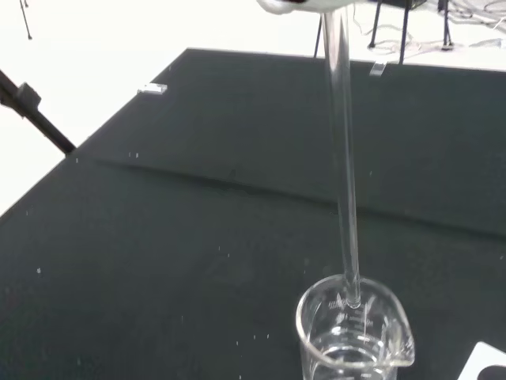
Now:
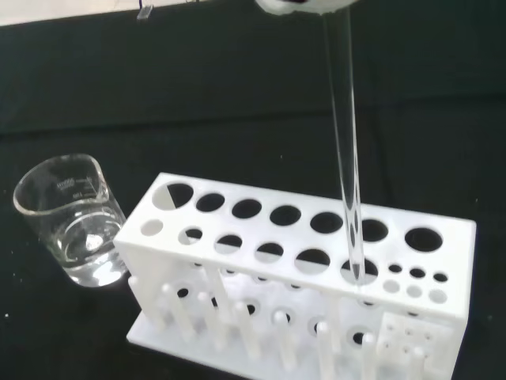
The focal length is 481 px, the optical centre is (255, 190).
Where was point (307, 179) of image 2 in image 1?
out of view
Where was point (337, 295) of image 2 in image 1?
out of view
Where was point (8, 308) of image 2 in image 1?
out of view
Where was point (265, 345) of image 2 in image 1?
out of view
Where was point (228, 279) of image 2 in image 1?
out of view
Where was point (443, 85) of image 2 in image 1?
out of view
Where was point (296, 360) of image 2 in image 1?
out of view
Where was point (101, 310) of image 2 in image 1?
out of view
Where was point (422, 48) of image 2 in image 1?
out of view
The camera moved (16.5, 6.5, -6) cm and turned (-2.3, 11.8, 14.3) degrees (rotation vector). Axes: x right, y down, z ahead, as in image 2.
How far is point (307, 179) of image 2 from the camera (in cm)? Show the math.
Same point in image 1: out of view, so can't triangulate
Depth by eye ≈ 47.9 cm
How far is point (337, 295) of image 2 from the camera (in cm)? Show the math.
Same point in image 1: out of view, so can't triangulate
Depth by eye ≈ 29.0 cm
